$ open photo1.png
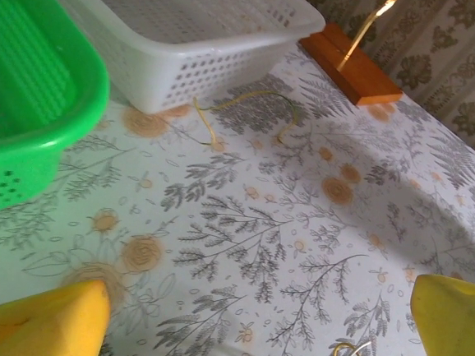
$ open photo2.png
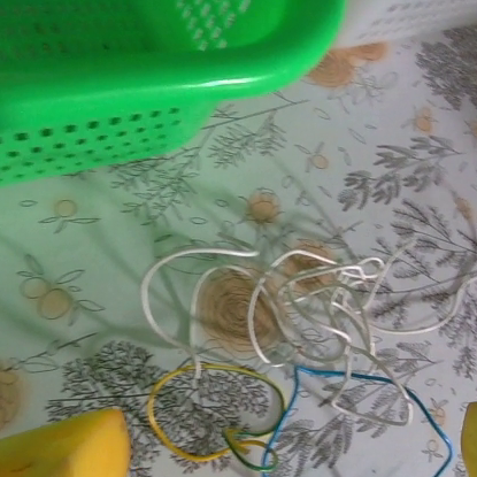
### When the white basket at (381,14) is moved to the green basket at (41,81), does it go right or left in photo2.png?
left

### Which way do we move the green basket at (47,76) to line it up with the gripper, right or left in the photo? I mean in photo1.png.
right

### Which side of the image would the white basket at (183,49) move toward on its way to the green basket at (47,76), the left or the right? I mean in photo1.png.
left

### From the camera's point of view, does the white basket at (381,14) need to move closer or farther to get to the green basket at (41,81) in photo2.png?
closer

